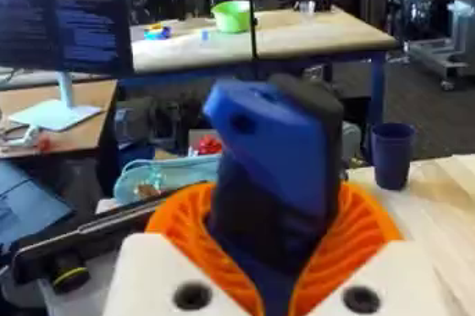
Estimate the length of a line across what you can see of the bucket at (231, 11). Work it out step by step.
Actual size ≈ 15.6 cm
Edges: (213, 16), (248, 16)
Apparent size = 248 - 213 = 35 px
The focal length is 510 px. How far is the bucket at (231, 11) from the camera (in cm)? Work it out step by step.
Distance = focal length × actual size / apparent size = 510 × 15.6 / 35 = 227.3 cm
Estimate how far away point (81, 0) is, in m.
1.34
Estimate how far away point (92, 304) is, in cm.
26.9
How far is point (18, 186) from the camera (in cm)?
89.9
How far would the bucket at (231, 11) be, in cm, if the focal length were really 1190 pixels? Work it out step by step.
Distance = focal length × actual size / apparent size = 1190 × 15.6 / 35 = 530.4 cm
